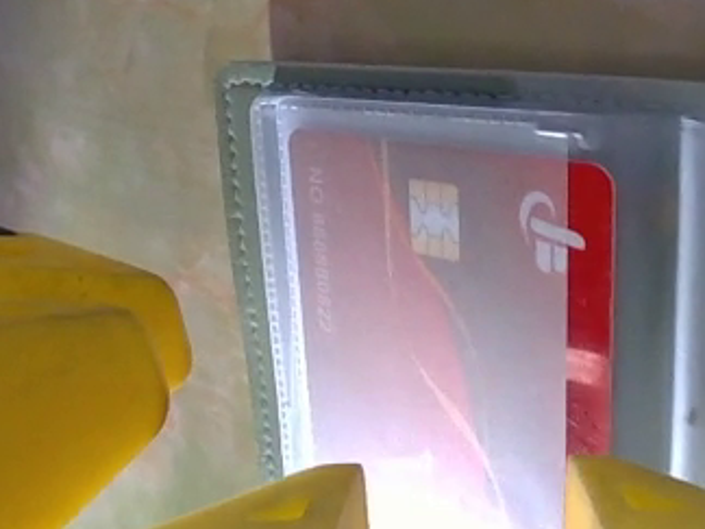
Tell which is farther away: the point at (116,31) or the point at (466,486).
The point at (116,31).
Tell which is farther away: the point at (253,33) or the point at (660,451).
The point at (253,33).
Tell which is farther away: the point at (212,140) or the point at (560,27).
The point at (212,140).
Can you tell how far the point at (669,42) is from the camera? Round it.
10 cm.
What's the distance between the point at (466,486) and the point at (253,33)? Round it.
8 cm.
